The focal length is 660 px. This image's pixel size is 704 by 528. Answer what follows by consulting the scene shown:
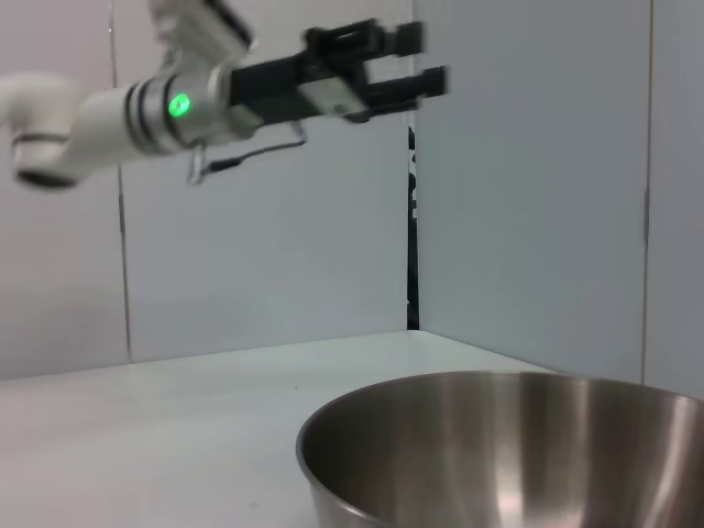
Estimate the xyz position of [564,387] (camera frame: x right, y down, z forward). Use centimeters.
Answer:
(12.1, 7.2, 39.4)

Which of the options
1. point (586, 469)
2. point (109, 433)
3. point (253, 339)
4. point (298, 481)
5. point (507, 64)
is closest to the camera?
point (586, 469)

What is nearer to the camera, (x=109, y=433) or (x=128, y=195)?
(x=109, y=433)

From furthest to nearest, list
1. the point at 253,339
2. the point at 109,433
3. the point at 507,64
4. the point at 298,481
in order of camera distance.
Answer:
the point at 253,339, the point at 507,64, the point at 109,433, the point at 298,481

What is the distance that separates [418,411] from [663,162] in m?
0.373

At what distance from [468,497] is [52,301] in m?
0.598

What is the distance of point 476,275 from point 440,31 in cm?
33.2

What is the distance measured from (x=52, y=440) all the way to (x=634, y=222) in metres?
0.560

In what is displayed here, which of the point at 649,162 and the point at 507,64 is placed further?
the point at 507,64

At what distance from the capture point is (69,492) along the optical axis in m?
0.462

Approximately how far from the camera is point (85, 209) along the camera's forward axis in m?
0.797

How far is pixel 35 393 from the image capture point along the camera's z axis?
709 millimetres

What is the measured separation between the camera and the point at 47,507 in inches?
17.28

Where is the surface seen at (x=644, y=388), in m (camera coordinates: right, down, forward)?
(0.156, 0.068, 0.369)

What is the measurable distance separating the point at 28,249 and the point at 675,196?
27.07 inches

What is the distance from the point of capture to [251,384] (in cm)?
73.2

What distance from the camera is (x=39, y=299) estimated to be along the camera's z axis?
784 mm

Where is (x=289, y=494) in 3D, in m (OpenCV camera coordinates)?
(-0.047, 0.156, 0.456)

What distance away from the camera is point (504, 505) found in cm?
37.8

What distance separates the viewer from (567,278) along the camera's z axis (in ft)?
2.400

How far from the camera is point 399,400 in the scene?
384mm

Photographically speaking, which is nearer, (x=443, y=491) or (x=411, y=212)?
(x=443, y=491)

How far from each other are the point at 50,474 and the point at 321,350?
437 millimetres
